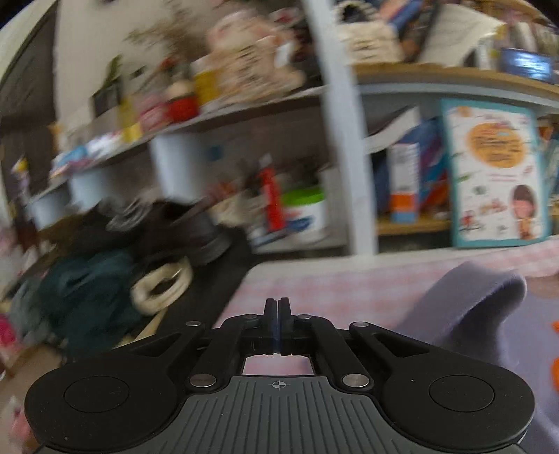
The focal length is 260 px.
Q: Tell me the distance between the point at (190, 58) and the point at (482, 103). Use millimeters. No need to be exact.
A: 691
Q: Measure the point at (361, 144) to the point at (454, 182), straight line. Use millimeters. No need to be exact.
A: 188
Q: Which one is less deep in the scene, the point at (92, 104) or the point at (482, 103)?
A: point at (482, 103)
Q: From the camera, how far is the point at (332, 253) in millimeters? No need to be exact.
A: 503
